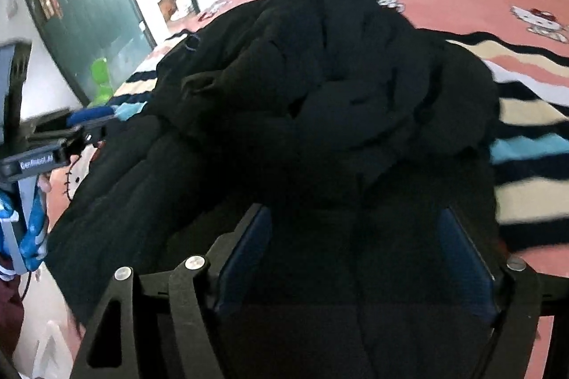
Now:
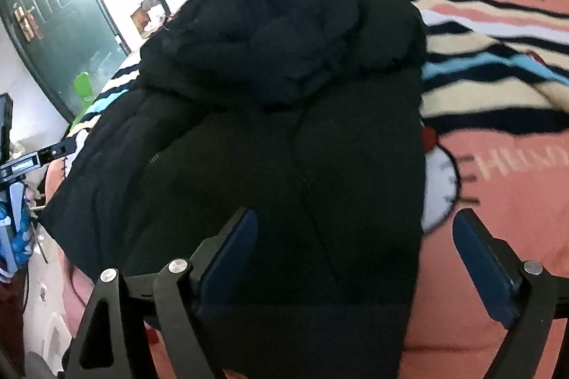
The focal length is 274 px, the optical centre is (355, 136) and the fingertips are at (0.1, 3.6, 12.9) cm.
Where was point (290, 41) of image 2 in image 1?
[351, 119]
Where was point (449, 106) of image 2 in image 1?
[523, 212]
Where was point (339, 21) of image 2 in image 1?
[410, 91]
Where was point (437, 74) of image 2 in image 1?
[508, 159]
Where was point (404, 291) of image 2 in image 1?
out of view
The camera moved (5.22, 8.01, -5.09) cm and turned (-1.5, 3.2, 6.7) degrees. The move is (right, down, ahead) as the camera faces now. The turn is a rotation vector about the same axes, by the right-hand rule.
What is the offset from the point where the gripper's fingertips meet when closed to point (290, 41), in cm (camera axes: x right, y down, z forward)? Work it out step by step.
In image 1: (351, 119)
Lens distortion: too large to triangulate
Depth ≈ 27.5 cm
Right of the camera ≈ -6.9 cm
Down from the camera ≈ -10.1 cm
From the fingertips = (right, down, depth) − fingertips = (-6.9, -10.1, 27.5) − (0.1, 3.6, 12.9) = (-7.0, -13.7, 14.6) cm
Between the fingers? no
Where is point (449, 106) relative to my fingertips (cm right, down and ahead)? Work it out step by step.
In image 1: (523, 212)
Lens distortion: too large to triangulate
Depth ≈ 28.2 cm
Right of the camera ≈ 10.1 cm
Down from the camera ≈ -3.2 cm
From the fingertips = (right, down, depth) − fingertips = (10.1, -3.2, 28.2) − (0.1, 3.6, 12.9) = (10.0, -6.8, 15.3) cm
Between the fingers? no
